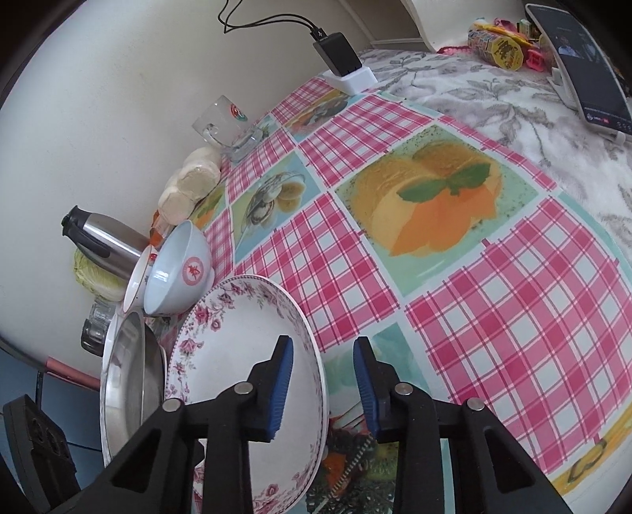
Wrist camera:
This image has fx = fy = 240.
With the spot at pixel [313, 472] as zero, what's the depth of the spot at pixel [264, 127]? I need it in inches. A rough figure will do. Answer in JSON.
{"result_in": 13}
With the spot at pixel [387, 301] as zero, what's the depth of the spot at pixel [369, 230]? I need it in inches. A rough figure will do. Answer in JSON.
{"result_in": 1}
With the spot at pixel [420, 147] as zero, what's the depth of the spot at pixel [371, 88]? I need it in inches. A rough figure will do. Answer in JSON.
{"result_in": 3}
